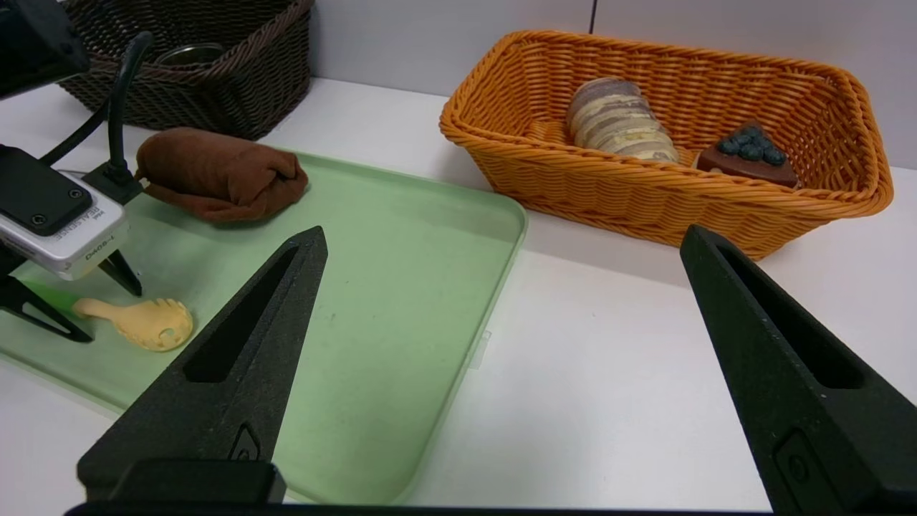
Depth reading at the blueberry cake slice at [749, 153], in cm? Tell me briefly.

It's 34.3 cm away.

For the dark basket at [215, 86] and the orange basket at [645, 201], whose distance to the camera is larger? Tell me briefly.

The dark basket is deeper.

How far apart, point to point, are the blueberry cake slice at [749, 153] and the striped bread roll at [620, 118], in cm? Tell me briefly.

roughly 10.0 cm

